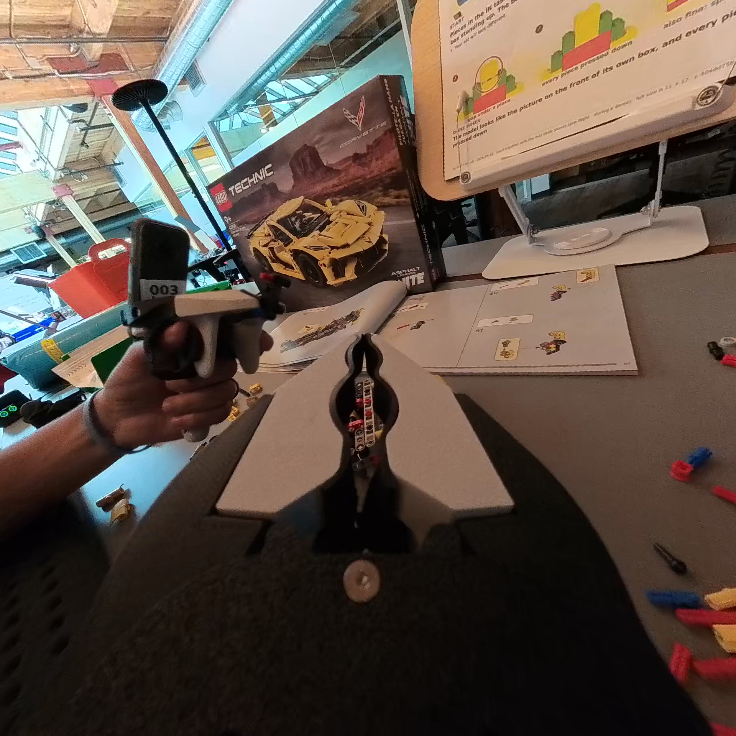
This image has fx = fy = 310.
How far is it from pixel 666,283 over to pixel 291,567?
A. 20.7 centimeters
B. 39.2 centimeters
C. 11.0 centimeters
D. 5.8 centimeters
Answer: B
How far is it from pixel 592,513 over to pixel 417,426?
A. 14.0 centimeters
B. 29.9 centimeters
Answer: A
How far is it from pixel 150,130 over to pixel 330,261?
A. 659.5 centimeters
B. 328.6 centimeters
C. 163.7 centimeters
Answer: A
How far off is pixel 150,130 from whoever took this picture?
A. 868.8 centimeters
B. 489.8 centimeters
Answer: B
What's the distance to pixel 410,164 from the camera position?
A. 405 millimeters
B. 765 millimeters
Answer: A
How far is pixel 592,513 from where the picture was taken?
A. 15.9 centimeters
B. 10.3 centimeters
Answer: A
